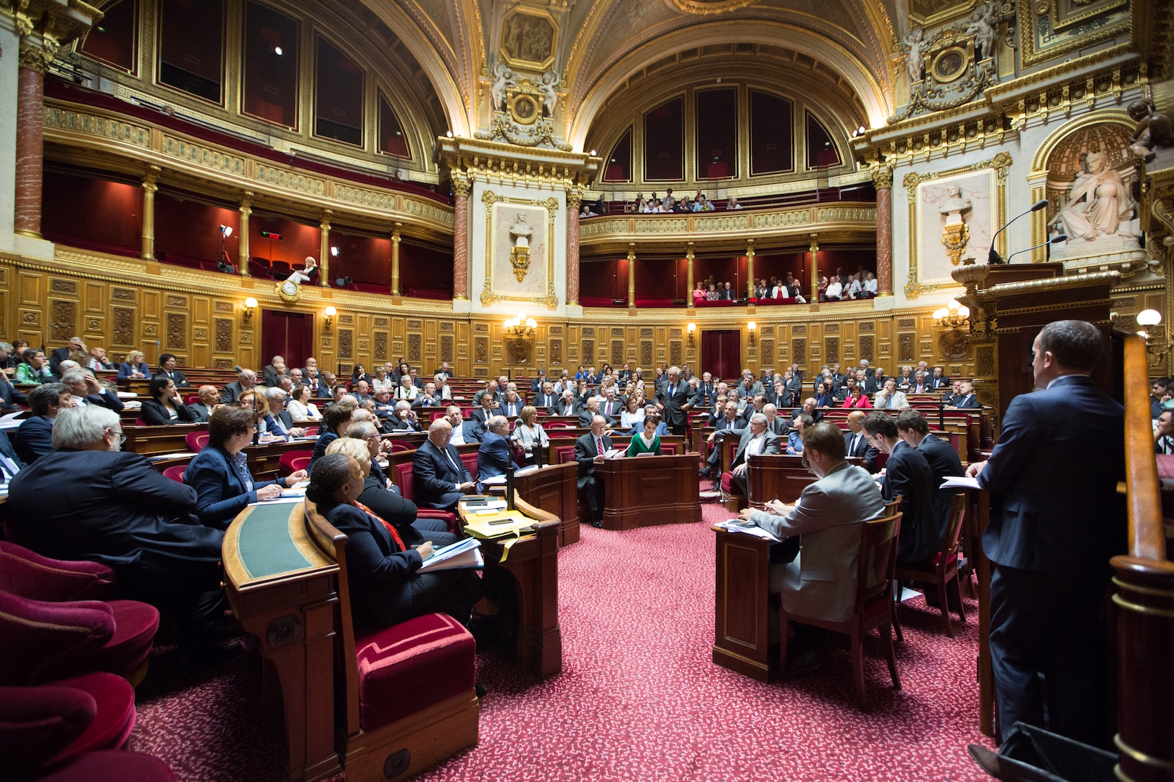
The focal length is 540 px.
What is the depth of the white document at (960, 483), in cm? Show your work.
Edges: (939, 486), (982, 487)
Real size ≈ 17.3 cm
Size in pixels = √((982 − 939)² + (487 − 486)²) = 43 px
Distance from the camera = focal length × real size / size in pixels = 540 × 17.3 / 43 = 217.3 cm
